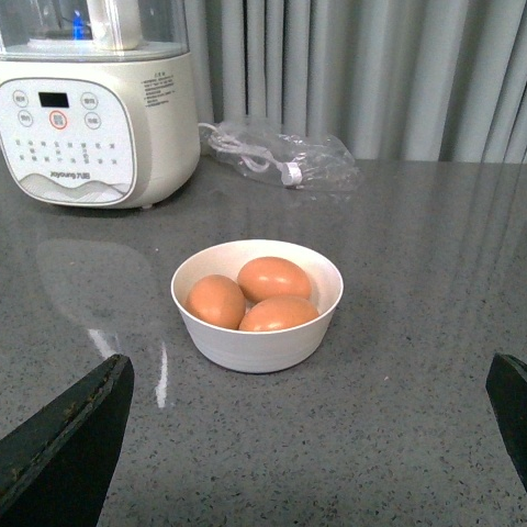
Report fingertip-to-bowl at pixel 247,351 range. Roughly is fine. 172 mm
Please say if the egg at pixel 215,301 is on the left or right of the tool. left
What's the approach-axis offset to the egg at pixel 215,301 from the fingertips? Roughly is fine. 167 mm
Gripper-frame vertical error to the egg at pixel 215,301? 96 mm down
